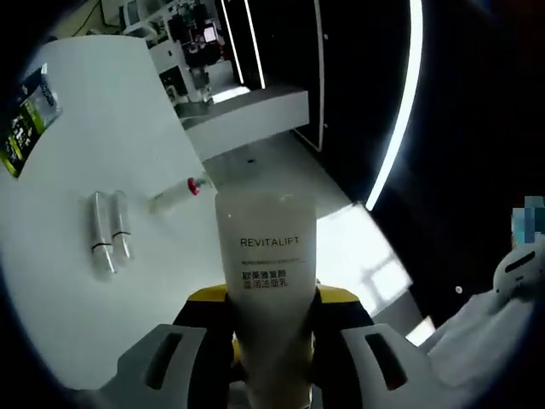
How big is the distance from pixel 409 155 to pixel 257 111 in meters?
2.378

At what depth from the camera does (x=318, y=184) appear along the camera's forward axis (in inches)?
127.40

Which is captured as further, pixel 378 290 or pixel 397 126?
pixel 378 290

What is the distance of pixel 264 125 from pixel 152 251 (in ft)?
9.860

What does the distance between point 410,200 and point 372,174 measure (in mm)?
825

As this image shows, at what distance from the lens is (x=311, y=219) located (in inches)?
3.28

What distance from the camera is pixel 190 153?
96.5 cm

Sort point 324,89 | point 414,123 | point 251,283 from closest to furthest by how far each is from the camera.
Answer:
1. point 251,283
2. point 414,123
3. point 324,89

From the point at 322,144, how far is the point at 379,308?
3151 millimetres

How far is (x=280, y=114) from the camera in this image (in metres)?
2.881

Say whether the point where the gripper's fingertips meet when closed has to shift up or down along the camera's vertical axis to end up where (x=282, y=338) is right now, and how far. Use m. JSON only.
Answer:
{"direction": "down", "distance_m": 0.018}

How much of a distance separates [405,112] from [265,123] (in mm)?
2277

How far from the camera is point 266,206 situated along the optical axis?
0.261 ft

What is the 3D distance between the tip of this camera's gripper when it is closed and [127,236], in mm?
250

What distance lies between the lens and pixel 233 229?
3.04 inches

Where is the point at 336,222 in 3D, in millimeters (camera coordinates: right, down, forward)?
(987, 297, 2793)

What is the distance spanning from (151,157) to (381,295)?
2927 millimetres

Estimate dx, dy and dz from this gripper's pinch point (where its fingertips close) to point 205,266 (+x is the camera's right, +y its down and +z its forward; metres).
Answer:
(-0.239, 0.163, 0.441)

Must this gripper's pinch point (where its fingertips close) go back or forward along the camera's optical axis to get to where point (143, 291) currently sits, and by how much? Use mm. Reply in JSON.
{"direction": "forward", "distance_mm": 96}

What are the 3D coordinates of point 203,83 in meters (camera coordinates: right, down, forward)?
(-1.439, -2.433, 2.822)

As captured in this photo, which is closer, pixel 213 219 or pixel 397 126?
pixel 213 219

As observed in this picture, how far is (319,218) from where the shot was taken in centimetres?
286.5

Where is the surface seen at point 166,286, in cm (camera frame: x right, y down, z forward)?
(-22.6, 17.1, 29.6)

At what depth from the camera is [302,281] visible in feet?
0.261

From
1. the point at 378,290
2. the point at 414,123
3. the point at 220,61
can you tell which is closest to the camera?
the point at 414,123

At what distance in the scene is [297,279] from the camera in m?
0.079

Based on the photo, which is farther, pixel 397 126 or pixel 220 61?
pixel 220 61
